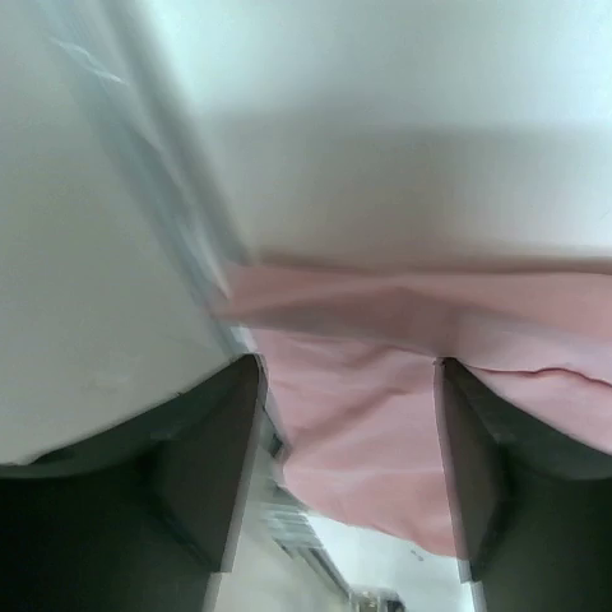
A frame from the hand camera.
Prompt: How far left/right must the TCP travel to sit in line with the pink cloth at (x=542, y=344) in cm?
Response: 5.7 centimeters to the right

